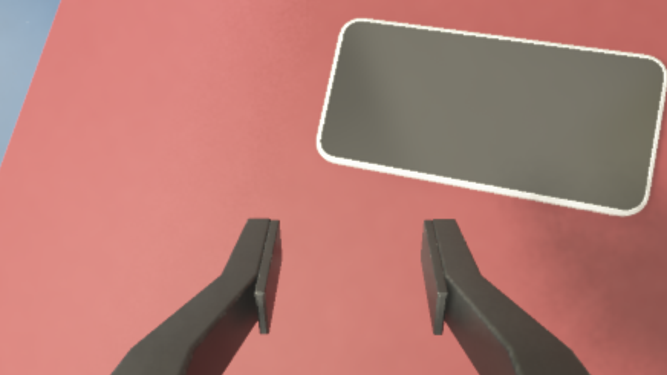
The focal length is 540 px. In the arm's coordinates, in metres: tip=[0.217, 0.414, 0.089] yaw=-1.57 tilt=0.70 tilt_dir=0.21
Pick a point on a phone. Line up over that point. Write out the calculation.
Phone: pixel (496, 114)
Going straight down, the gripper lands at: (401, 247)
Offset right in the picture ≈ 0.043 m
Offset up in the picture ≈ 0.058 m
Picture right, in the arm's axes = (cos(yaw), sin(yaw)) = (cos(-1.57), sin(-1.57)) = (0.001, -1.000)
Picture up, in the arm's axes = (-sin(yaw), cos(yaw)) = (1.000, 0.001)
Move = offset right × picture right + offset up × picture up = 0.043 × (0.001, -1.000) + 0.058 × (1.000, 0.001) = (0.058, -0.043) m
New position = tip + move = (0.217, 0.414) + (0.058, -0.043) = (0.275, 0.371) m
Distance to move = √(0.058² + (-0.043)²) = 0.072 m
Lined up already (within 0.02 m)? 0.072 ≥ 0.02, so no
